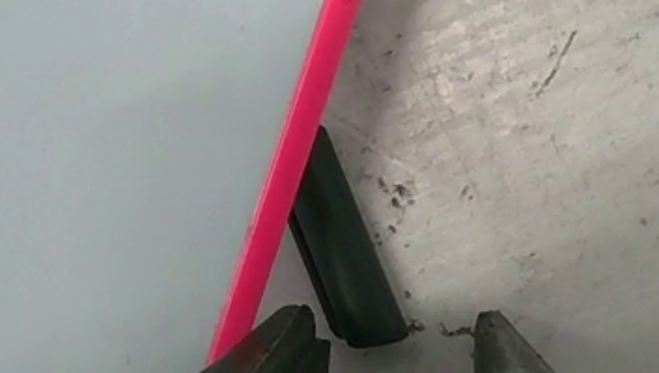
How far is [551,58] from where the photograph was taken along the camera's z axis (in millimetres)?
143

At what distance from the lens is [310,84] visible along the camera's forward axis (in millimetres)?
131

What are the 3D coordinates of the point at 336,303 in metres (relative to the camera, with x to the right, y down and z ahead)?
(0.002, 0.022, 0.151)

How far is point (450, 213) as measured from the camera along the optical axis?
5.90 inches

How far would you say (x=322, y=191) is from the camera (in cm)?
14.8

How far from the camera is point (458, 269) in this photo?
15.0 cm

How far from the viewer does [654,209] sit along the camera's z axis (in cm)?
14.0

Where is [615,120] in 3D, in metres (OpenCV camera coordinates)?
(0.051, -0.012, 0.141)

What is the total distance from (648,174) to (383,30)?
5.5 centimetres

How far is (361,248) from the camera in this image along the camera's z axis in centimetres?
14.9

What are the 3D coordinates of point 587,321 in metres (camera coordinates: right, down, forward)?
(0.048, 0.025, 0.144)

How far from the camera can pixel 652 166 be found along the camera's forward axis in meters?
0.140

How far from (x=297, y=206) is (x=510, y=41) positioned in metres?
0.049

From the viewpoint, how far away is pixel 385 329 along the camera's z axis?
149mm
